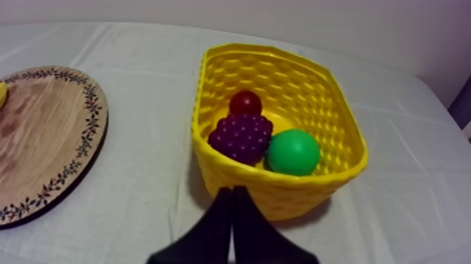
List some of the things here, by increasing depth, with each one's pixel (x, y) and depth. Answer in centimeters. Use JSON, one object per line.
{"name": "green ball", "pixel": [294, 152], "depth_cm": 31.6}
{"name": "purple toy grapes", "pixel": [244, 138], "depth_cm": 32.1}
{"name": "round wooden board", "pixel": [53, 121], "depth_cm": 32.5}
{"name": "red ball", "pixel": [248, 102], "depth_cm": 38.5}
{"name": "yellow plastic basket", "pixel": [294, 90], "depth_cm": 40.6}

